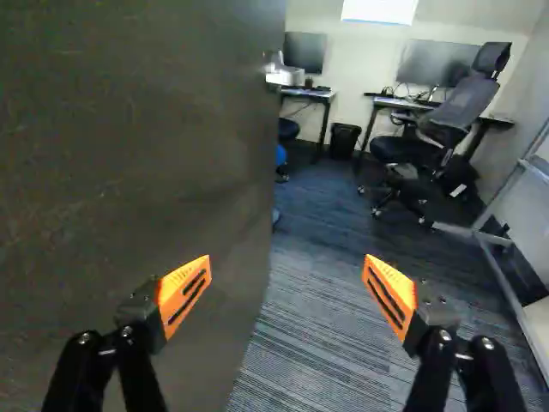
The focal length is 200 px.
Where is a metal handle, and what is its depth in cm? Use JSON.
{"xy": [280, 73], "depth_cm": 44.3}
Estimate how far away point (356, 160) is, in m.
2.737
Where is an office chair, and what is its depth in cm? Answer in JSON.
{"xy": [442, 125], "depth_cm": 124.4}
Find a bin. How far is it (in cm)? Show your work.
Location: (345, 140)
Endpoints: (331, 140), (355, 143)
Span in pixels = √((355 - 331)² + (143 - 140)²) = 24 px
True span ≈ 31.9 cm
Depth = focal length · true span / span in pixels = 200 · 31.9 / 24 = 265.8 cm
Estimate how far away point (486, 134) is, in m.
2.130
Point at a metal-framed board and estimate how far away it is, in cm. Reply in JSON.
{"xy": [505, 282], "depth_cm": 115.8}
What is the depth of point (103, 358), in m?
0.100
